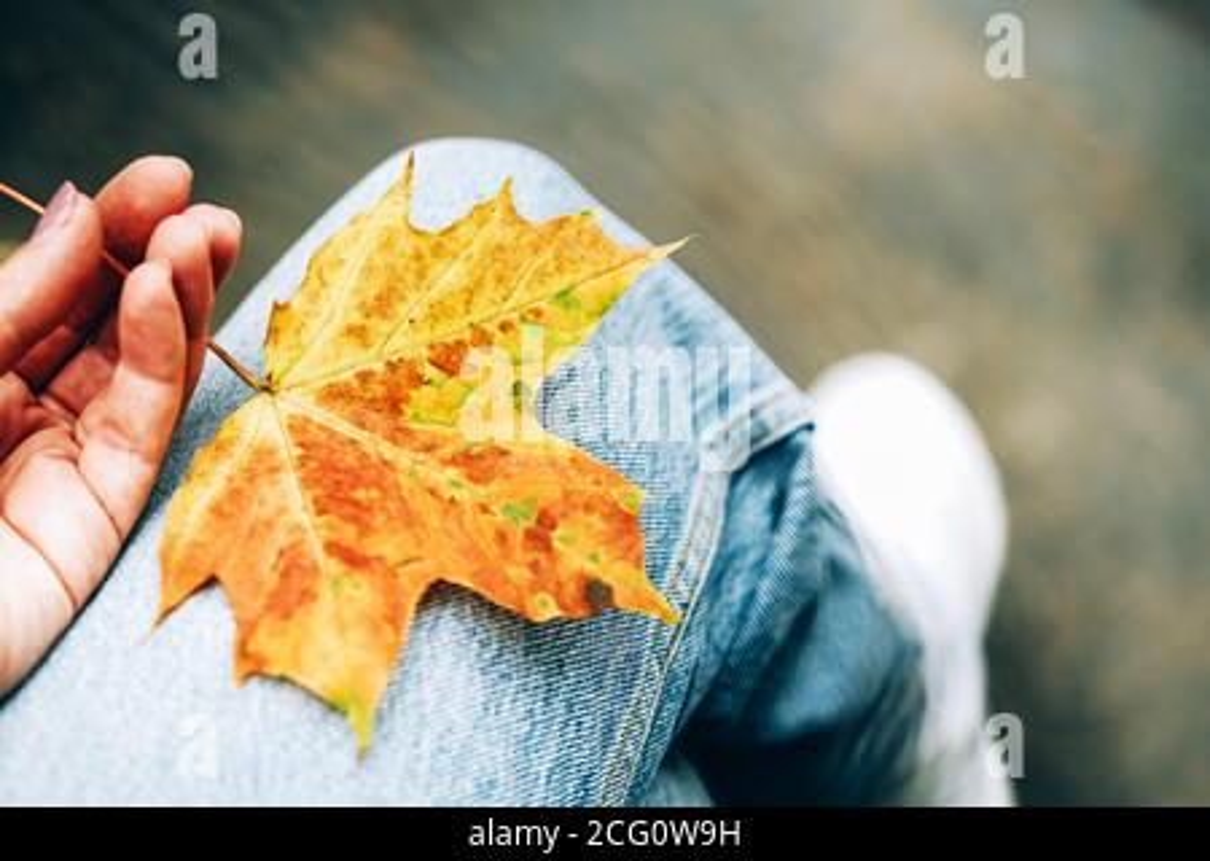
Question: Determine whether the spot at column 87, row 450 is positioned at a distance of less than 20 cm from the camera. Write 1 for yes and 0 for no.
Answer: 0

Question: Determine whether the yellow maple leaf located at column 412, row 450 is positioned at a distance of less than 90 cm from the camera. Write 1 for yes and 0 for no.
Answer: 1

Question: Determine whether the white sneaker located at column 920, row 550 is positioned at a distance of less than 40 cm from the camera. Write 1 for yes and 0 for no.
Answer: 0

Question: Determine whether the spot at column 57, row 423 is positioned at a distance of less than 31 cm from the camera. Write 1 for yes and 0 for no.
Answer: 0

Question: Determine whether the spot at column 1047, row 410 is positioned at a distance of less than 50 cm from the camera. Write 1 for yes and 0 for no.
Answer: 0

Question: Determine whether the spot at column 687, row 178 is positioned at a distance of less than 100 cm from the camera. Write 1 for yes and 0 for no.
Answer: 1

